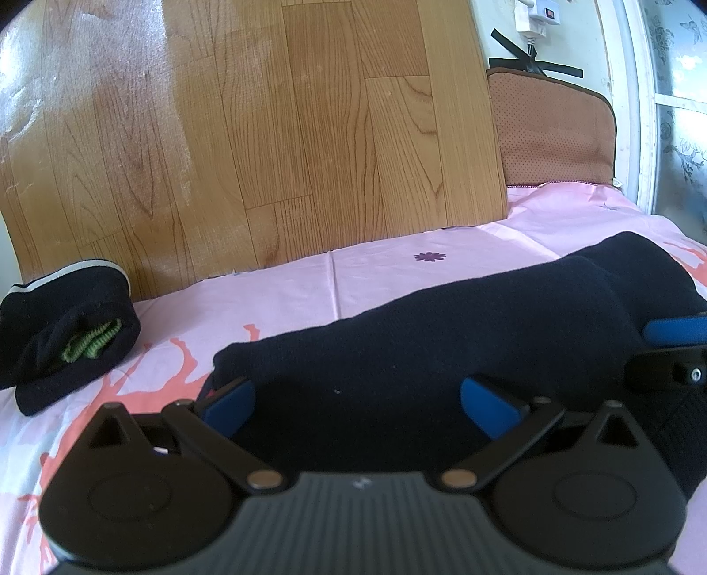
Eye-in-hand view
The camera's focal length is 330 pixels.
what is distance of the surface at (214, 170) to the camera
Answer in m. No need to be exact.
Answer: 0.34 m, roughly.
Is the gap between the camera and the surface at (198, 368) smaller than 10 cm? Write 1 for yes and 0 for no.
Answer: 0
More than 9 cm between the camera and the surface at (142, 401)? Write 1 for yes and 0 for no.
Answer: 1
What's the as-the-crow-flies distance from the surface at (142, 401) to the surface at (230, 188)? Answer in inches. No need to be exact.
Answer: Just about 11 in.
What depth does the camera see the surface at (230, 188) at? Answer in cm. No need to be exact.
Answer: 36 cm or so.
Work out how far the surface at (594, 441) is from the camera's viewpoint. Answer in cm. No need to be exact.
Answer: Looks like 6 cm.
